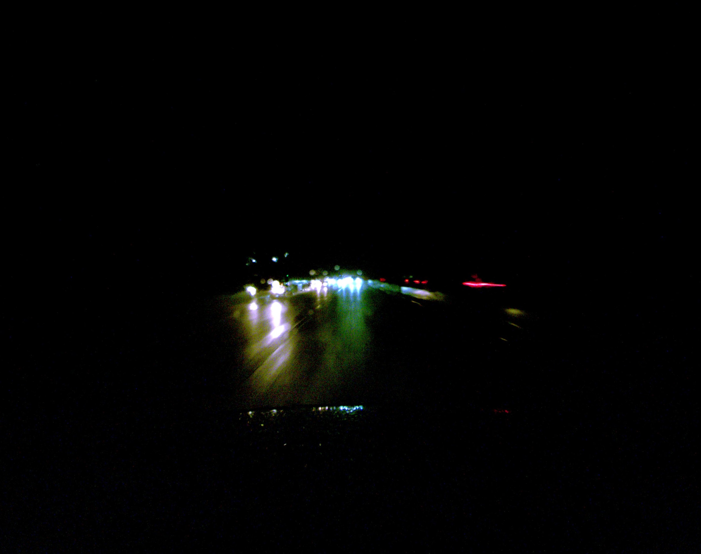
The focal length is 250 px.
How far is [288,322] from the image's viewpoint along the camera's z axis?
9.66 meters

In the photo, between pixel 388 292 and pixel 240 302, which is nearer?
pixel 240 302

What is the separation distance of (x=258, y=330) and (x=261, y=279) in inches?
524

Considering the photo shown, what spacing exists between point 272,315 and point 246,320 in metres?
1.46

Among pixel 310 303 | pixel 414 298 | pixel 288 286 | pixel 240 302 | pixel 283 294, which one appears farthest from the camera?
pixel 288 286

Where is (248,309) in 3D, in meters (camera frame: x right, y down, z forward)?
(-6.02, 1.72, 14.40)

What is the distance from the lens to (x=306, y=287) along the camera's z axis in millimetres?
32464

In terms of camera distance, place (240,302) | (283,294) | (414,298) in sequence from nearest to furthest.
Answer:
(414,298)
(240,302)
(283,294)

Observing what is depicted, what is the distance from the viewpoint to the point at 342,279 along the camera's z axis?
261ft

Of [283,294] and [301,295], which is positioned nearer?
[283,294]

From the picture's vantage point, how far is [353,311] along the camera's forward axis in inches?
467

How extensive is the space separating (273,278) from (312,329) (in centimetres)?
1370

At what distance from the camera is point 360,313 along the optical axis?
10.9m

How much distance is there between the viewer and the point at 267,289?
2061cm

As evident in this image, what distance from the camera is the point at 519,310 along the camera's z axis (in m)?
6.06

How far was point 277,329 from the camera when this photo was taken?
27.4 feet

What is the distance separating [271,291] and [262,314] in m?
9.07

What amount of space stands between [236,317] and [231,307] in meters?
4.60

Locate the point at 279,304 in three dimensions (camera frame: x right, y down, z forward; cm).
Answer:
(-474, 165, 1613)

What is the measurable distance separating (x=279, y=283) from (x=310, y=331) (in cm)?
1402

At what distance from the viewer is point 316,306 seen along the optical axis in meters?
14.8

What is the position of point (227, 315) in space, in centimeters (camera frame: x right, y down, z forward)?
(-611, 177, 1214)

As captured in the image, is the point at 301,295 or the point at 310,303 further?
the point at 301,295
